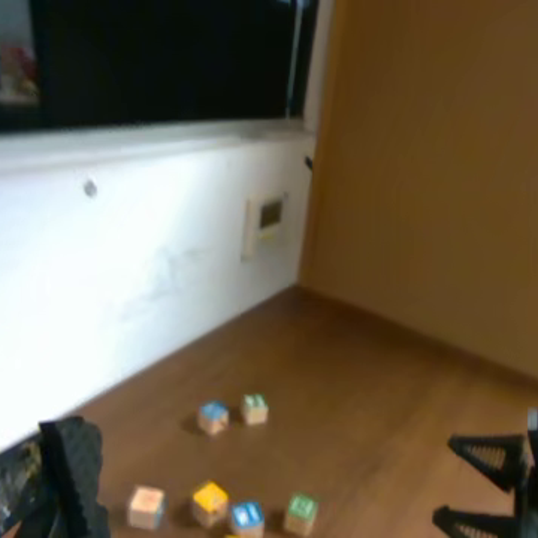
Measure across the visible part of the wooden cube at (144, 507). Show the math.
Actual size ≈ 4.1 cm
Opposite edges: (128, 505), (164, 511)
Size in pixels = √((164 − 128)² + (511 − 505)²) = 36 px
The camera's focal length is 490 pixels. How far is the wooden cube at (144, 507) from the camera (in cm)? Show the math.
Distance = focal length × actual size ÷ size in pixels = 490 × 4.1 ÷ 36 = 55.8 cm
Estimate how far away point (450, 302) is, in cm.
104.3
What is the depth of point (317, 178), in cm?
111.5
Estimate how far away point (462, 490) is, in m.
0.698
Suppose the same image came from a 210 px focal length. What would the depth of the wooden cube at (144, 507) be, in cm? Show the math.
Distance = focal length × actual size ÷ size in pixels = 210 × 4.1 ÷ 36 = 23.9 cm
